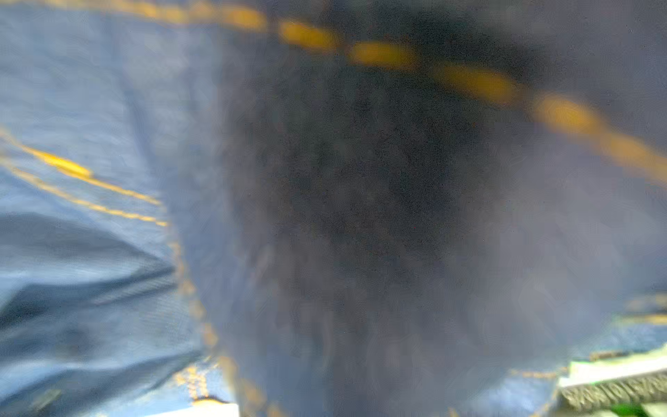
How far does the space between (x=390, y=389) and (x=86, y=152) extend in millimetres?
88

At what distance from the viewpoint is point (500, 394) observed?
8.0 cm

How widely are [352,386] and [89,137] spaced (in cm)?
8.2

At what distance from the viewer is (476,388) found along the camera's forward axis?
0.238ft

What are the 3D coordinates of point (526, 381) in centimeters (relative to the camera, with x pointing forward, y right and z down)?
(8.9, 7.9, 6.3)

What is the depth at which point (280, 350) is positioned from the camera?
0.063m

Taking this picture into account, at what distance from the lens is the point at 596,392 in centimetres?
12.1

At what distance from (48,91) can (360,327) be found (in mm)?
82

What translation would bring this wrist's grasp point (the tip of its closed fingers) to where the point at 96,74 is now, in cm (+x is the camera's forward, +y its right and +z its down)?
(-4.4, -5.0, -7.7)

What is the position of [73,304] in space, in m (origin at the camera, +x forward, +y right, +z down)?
(0.071, -0.075, 0.028)

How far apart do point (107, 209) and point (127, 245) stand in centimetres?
1.1

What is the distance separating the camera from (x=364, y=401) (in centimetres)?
6.4

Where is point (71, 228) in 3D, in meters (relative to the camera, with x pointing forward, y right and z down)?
(0.063, -0.068, 0.006)

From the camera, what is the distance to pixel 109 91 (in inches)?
2.07

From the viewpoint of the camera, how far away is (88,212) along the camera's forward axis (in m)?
0.063

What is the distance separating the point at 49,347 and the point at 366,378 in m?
0.094

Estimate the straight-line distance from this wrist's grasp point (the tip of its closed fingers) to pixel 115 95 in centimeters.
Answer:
9.8

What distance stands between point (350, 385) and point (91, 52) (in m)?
0.087

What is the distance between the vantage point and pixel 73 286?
6.8cm

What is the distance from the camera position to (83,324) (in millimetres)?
72
